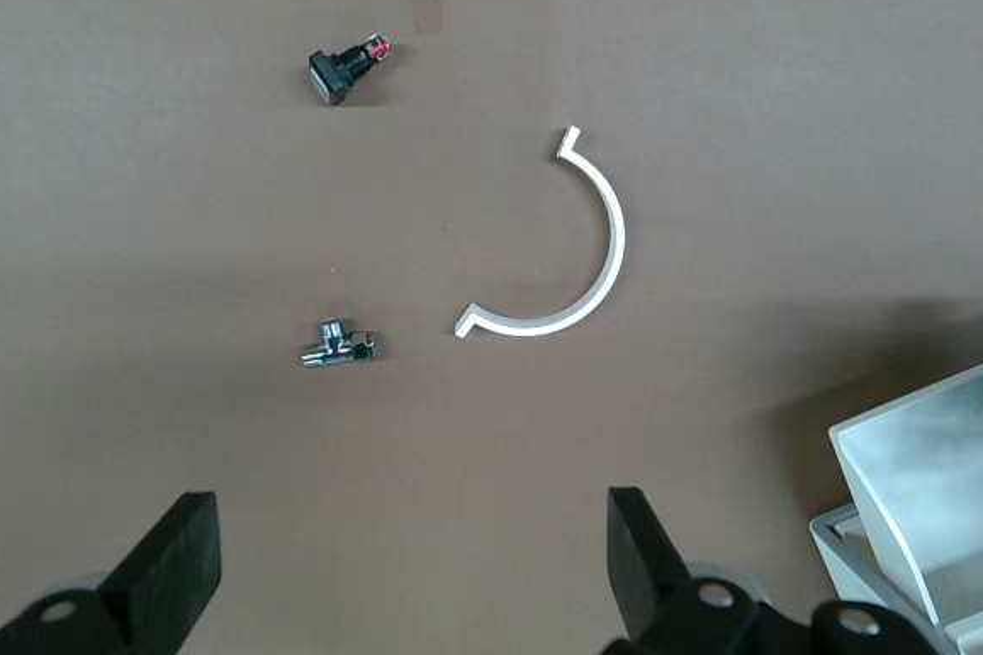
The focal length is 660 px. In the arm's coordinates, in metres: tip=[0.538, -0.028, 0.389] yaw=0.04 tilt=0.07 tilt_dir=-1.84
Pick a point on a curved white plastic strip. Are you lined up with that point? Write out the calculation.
Curved white plastic strip: pixel (477, 316)
Going straight down, the gripper lands at: (457, 255)
Offset right in the image ≈ 0.016 m
Offset up in the image ≈ -0.050 m
Image right, in the arm's axes = (cos(yaw), sin(yaw)) = (cos(0.04), sin(0.04)) = (0.999, 0.040)
Image up, in the arm's axes = (-sin(yaw), cos(yaw)) = (-0.040, 0.999)
Move = offset right * image right + offset up * image up = 0.016 * (0.999, 0.040) + (-0.050) * (-0.040, 0.999) = (0.018, -0.049) m
Goal = tip + move = (0.538, -0.028) + (0.018, -0.049) = (0.556, -0.077) m
Length of the move = sqrt(0.018^2 + (-0.049)^2) = 0.052 m
Lined up (within 0.02 m)? 0.052 >= 0.02, so no
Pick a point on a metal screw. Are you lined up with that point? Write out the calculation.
Metal screw: pixel (854, 620)
Going straight down, the gripper lands at: (457, 255)
Offset right in the image ≈ 0.070 m
Offset up in the image ≈ 0.018 m (measured parallel to the ground, though from here the point appears below the landing spot)
Image right, in the arm's axes = (cos(yaw), sin(yaw)) = (cos(0.04), sin(0.04)) = (0.999, 0.040)
Image up, in the arm's axes = (-sin(yaw), cos(yaw)) = (-0.040, 0.999)
Move = offset right * image right + offset up * image up = 0.070 * (0.999, 0.040) + 0.018 * (-0.040, 0.999) = (0.069, 0.021) m
Goal = tip + move = (0.538, -0.028) + (0.069, 0.021) = (0.607, -0.007) m
Length of the move = sqrt(0.069^2 + 0.021^2) = 0.072 m
Lined up (within 0.02 m)? 0.072 >= 0.02, so no
